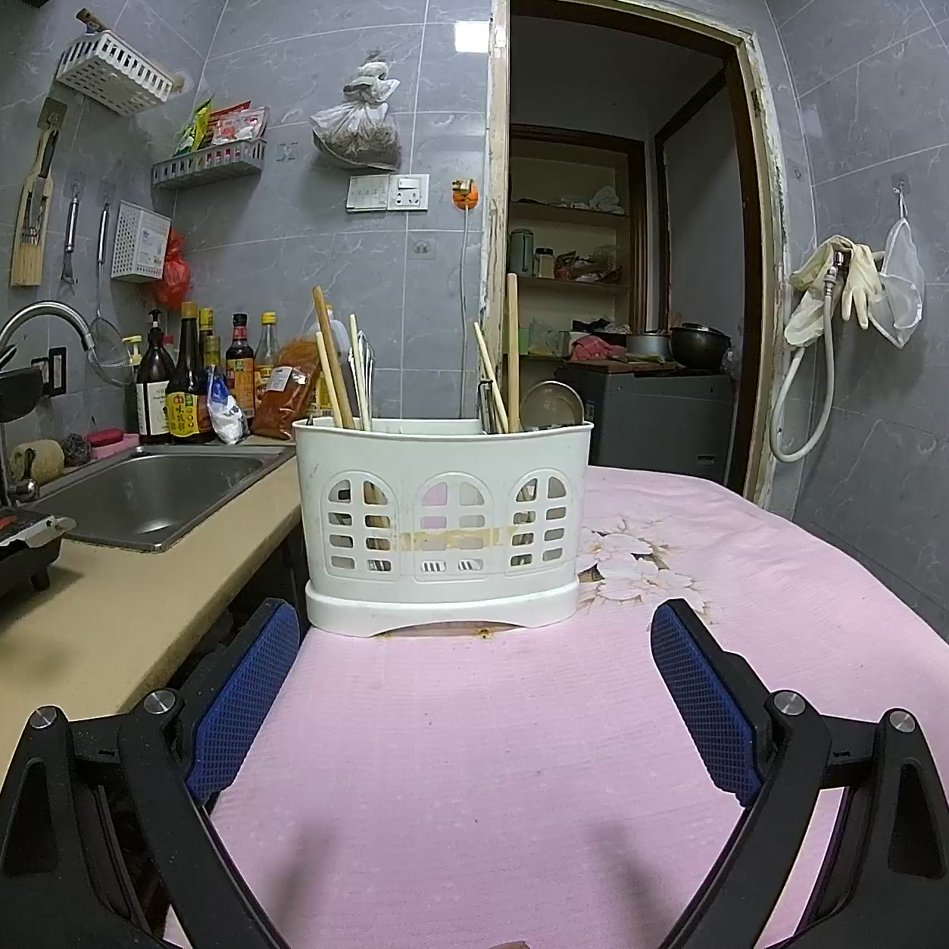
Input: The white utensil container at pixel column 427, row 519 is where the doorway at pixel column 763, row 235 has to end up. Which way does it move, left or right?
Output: Left
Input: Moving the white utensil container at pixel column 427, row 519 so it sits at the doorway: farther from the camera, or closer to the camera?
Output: Farther
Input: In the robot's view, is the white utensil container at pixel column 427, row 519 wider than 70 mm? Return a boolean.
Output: True
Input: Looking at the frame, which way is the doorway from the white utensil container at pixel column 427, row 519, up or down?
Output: Up
